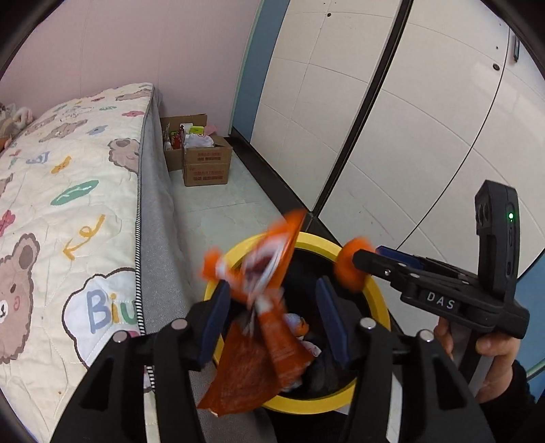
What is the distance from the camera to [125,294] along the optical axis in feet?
0.59

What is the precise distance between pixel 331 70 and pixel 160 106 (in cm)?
119.8

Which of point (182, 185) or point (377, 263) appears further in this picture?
point (182, 185)

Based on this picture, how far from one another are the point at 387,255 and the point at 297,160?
87.1cm

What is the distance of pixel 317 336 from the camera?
0.41 metres

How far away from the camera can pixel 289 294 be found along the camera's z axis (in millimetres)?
410

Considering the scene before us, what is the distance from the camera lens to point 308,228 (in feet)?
3.39

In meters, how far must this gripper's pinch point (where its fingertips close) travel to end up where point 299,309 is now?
0.33

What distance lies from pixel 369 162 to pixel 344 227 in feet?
0.96

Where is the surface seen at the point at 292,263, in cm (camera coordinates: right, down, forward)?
(3.5, 5.5, 36.3)

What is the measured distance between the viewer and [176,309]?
8.16 inches

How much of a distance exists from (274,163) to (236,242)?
51.0 cm

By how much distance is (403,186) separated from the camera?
57.2cm

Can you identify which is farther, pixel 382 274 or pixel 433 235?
pixel 433 235

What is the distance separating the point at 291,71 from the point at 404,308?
119.6 cm

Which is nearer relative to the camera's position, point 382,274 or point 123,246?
point 382,274

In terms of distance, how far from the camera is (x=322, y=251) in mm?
348

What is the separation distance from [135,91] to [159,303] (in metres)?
1.15

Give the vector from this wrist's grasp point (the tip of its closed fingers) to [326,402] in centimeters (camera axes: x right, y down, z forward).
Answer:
(6.1, 15.9, 4.2)

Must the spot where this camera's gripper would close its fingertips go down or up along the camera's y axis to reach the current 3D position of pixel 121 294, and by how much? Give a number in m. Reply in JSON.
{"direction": "down", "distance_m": 0.033}

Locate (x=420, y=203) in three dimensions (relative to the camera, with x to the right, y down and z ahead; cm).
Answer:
(46.1, -8.7, 53.2)

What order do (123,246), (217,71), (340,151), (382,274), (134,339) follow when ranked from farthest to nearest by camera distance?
(217,71), (340,151), (123,246), (382,274), (134,339)

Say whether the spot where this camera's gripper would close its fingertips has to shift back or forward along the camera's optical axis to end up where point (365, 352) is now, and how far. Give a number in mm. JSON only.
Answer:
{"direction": "back", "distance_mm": 67}

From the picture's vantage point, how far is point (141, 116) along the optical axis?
1.758 feet

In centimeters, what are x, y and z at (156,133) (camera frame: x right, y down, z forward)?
(-42.1, -35.7, 61.1)

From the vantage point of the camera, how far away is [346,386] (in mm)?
198

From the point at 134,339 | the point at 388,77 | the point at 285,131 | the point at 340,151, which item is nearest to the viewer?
the point at 134,339
